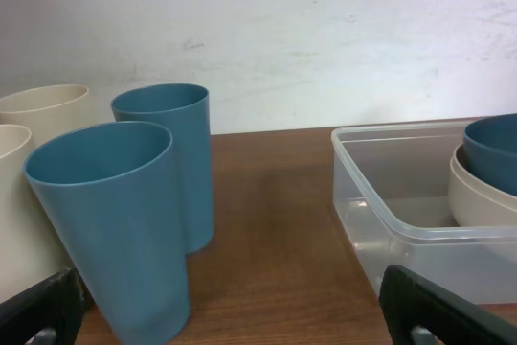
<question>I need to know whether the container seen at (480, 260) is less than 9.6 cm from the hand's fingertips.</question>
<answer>Nope.</answer>
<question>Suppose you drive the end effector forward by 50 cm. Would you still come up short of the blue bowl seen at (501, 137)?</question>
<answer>Nope.</answer>
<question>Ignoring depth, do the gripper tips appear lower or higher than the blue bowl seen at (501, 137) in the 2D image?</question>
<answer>The gripper tips are lower in the 2D image.</answer>
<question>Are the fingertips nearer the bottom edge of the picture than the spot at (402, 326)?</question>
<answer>Nope.</answer>
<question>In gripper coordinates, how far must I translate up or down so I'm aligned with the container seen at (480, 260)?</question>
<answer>In the gripper frame, the vertical correction needed to align with the container seen at (480, 260) is 8.8 cm down.</answer>
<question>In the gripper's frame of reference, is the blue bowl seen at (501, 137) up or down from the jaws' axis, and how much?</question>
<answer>The TCP, moving up or down in gripper coordinates to center on the blue bowl seen at (501, 137), needs to go 4.7 cm down.</answer>
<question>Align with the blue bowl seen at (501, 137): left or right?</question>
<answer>In the photo, the blue bowl seen at (501, 137) is found to the right of the gripper.</answer>
